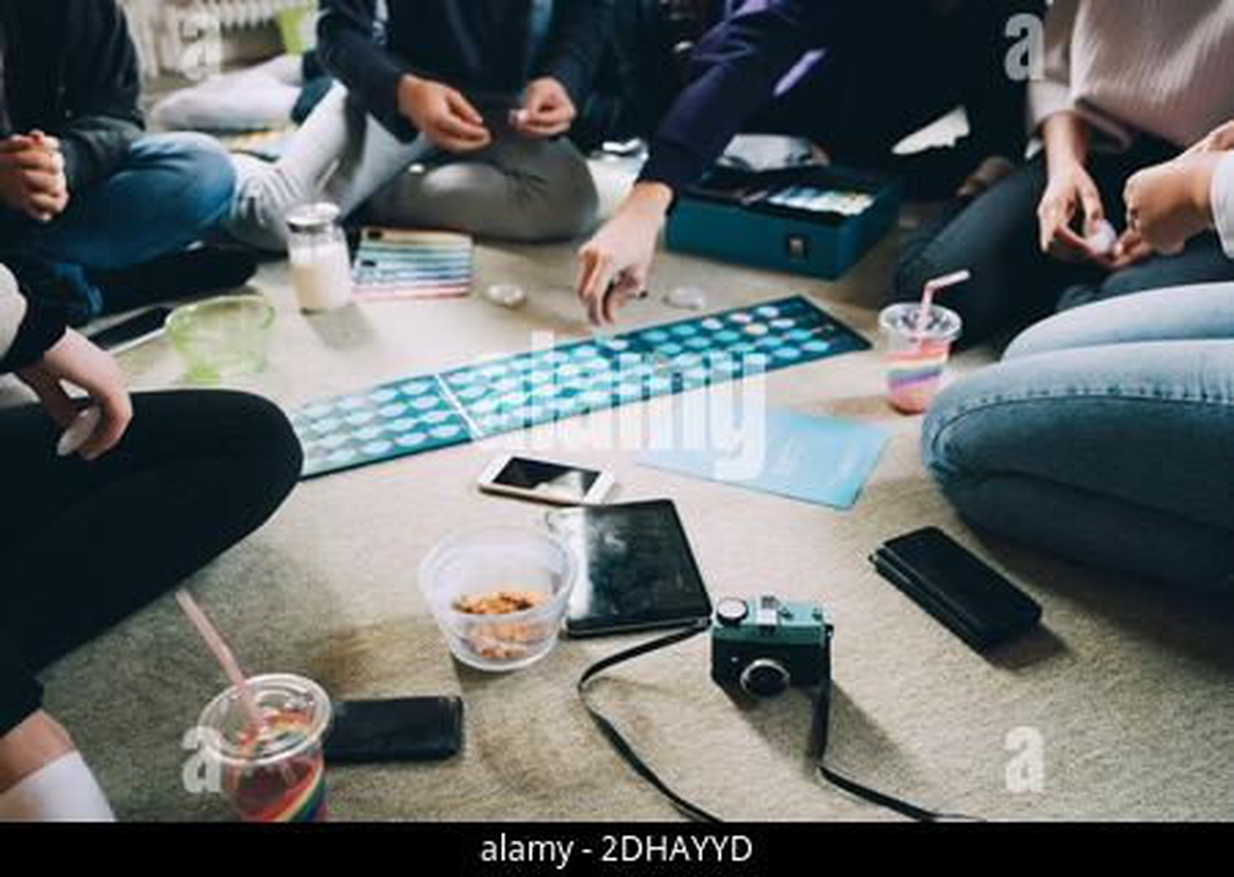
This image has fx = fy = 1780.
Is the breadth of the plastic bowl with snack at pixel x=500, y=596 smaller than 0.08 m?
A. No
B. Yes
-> A.
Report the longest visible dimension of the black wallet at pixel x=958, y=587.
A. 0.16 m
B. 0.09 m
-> A.
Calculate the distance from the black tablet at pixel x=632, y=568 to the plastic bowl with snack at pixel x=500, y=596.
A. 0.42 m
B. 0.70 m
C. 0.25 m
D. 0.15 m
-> D.
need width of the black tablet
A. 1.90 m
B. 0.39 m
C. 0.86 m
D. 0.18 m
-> D.
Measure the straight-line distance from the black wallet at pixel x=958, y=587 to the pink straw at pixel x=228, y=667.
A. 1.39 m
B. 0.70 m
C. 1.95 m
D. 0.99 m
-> B.
